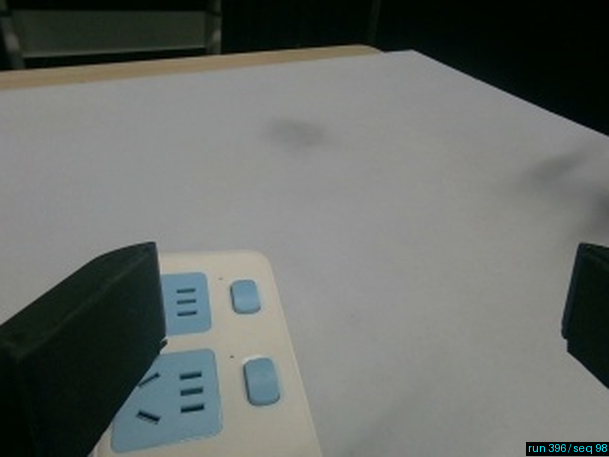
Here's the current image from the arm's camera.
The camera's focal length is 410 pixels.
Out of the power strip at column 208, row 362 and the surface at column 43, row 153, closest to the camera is the power strip at column 208, row 362.
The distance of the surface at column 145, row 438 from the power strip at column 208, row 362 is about 3 centimetres.
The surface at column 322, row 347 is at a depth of 21 centimetres.
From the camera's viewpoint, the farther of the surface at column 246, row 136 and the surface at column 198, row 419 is the surface at column 246, row 136.
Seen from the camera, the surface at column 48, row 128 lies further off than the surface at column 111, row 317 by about 25 centimetres.
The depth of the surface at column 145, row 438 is 14 centimetres.
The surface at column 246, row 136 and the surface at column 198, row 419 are 26 centimetres apart.
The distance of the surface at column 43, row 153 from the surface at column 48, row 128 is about 4 centimetres.
